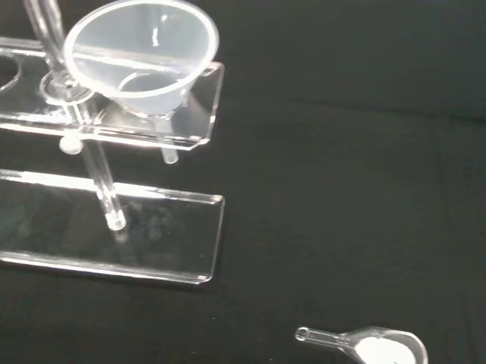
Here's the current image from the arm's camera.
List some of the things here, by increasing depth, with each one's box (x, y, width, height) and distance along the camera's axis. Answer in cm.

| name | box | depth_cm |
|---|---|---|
| translucent plastic funnel | [64, 0, 155, 115] | 31.9 |
| clear scoop with powder | [295, 327, 133, 37] | 39.4 |
| clear acrylic funnel stand | [0, 0, 225, 284] | 46.1 |

